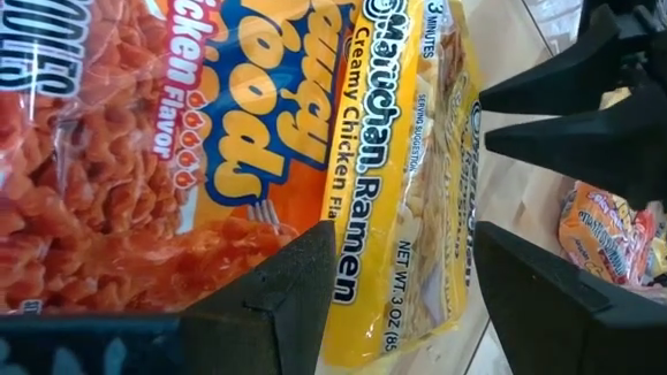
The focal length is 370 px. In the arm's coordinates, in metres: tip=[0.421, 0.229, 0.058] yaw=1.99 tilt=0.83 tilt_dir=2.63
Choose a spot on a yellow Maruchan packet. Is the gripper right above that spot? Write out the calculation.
Yellow Maruchan packet: at (402, 168)
Going straight down, the gripper lands at: (406, 236)
Error right in the image: about 0.001 m
Error up in the image: about 0.020 m
Image right, in the arm's axes = (cos(yaw), sin(yaw)) = (cos(1.99), sin(1.99)) = (-0.407, 0.913)
Image up, in the arm's axes = (-sin(yaw), cos(yaw)) = (-0.913, -0.407)
Move = error right * image right + error up * image up = 0.001 * (-0.407, 0.913) + 0.020 * (-0.913, -0.407) = (-0.019, -0.007) m
Target = tip + move = (0.421, 0.229) + (-0.019, -0.007) = (0.402, 0.222) m
Distance to move = sqrt((-0.019)^2 + (-0.007)^2) = 0.02025 m
Lined up (within 0.02 m)? 0.02025 >= 0.02, so no
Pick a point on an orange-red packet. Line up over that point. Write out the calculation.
Orange-red packet: at (137, 134)
Going straight down, the gripper lands at: (406, 236)
Error right in the image: about -0.067 m
Error up in the image: about 0.023 m
Image right, in the arm's axes = (cos(yaw), sin(yaw)) = (cos(1.99), sin(1.99)) = (-0.407, 0.913)
Image up, in the arm's axes = (-sin(yaw), cos(yaw)) = (-0.913, -0.407)
Move = error right * image right + error up * image up = -0.067 * (-0.407, 0.913) + 0.023 * (-0.913, -0.407) = (0.006, -0.071) m
Target = tip + move = (0.421, 0.229) + (0.006, -0.071) = (0.427, 0.158) m
Distance to move = sqrt(0.006^2 + (-0.071)^2) = 0.071 m
Lined up before moving (within 0.02 m)? 0.071 >= 0.02, so no
